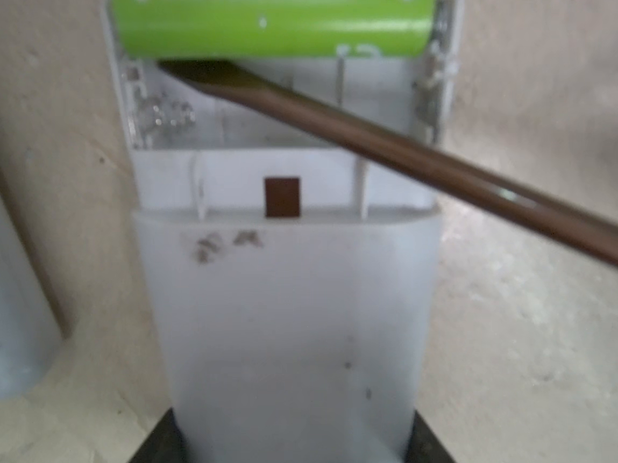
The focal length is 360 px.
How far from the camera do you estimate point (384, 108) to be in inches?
2.45

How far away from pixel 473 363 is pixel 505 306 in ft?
0.054

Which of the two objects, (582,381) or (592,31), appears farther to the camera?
(582,381)

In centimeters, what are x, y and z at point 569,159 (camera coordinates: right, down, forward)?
(4.9, -1.3, 7.0)

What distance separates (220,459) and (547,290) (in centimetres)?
7.9

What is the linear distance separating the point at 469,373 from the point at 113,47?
0.327ft

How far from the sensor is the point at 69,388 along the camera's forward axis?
0.096m

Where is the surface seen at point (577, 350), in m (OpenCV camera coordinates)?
(0.062, 0.026, 0.088)

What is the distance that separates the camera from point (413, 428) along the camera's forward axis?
8.7cm

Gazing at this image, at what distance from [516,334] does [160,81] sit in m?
0.091

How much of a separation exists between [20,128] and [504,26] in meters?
0.091

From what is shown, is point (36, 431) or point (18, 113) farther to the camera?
point (36, 431)

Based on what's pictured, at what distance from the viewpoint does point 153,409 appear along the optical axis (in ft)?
0.324

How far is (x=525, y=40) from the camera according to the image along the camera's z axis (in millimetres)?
62

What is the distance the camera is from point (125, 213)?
75 millimetres

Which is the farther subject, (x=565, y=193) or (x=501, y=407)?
(x=501, y=407)

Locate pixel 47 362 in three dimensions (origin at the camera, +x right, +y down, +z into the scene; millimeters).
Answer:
(-58, 27, 77)

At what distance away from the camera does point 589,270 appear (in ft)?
0.262

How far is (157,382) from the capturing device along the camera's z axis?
0.095 meters

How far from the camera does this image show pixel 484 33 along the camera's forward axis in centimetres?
6.2

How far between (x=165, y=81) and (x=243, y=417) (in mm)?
63
